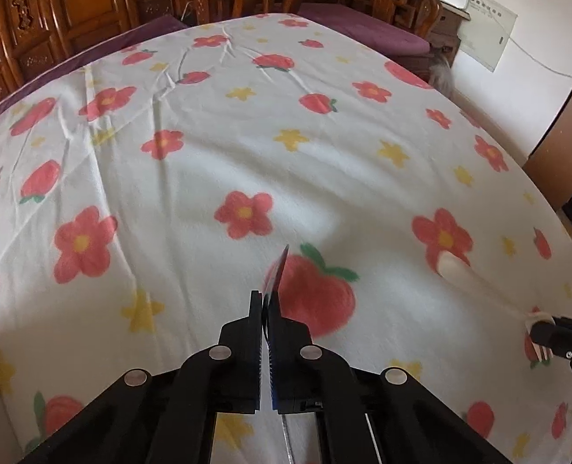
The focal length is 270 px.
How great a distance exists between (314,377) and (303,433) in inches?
2.40

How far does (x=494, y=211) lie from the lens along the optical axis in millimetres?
190

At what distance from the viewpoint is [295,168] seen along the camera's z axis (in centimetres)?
18.5

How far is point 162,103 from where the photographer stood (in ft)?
0.713

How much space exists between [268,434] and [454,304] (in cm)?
13.1

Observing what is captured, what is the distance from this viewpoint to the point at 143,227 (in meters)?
0.150

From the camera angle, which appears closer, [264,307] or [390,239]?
[264,307]

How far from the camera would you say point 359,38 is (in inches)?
24.06

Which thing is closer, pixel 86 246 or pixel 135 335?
pixel 135 335

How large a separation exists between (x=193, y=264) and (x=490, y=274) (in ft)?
0.667

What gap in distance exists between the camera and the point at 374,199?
6.99 inches

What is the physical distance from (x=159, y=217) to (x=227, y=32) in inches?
13.85

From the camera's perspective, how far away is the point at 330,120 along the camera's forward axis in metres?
0.219

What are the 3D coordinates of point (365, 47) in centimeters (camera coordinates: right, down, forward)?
(13.1, -28.8, 34.3)

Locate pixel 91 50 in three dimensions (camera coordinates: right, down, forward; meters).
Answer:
(-0.616, -0.599, 0.559)

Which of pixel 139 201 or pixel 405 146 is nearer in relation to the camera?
pixel 139 201

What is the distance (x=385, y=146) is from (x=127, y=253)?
20.8 cm

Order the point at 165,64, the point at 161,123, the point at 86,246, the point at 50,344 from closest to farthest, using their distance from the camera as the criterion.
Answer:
the point at 50,344 < the point at 86,246 < the point at 161,123 < the point at 165,64

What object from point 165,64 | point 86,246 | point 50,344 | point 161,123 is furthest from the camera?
point 165,64

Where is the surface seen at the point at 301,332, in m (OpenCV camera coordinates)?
(0.006, 0.036, 0.093)

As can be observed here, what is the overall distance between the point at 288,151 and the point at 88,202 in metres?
0.152

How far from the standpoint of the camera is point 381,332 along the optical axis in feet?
0.435

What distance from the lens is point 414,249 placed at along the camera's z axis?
6.34 inches
